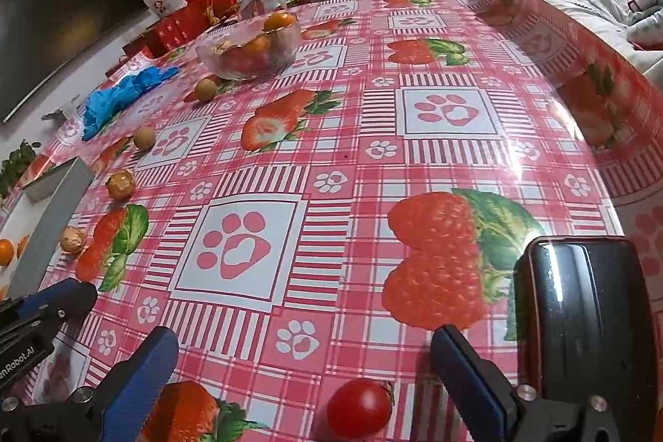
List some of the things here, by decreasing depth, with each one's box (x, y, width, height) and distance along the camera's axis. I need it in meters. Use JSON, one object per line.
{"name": "red gift box", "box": [155, 17, 28, 34], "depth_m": 1.605}
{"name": "blue glove", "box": [82, 66, 97, 75], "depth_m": 0.413}
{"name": "clear glass bowl", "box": [196, 16, 106, 65], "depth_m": 0.267}

